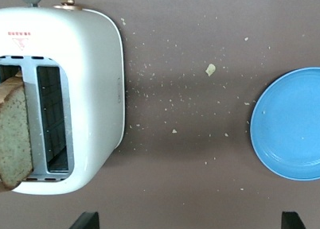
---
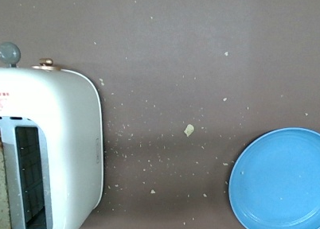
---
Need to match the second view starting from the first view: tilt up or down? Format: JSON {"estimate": "up"}
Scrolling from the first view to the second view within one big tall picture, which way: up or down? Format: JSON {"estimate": "up"}
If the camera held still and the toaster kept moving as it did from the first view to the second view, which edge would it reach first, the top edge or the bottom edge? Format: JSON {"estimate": "the bottom edge"}
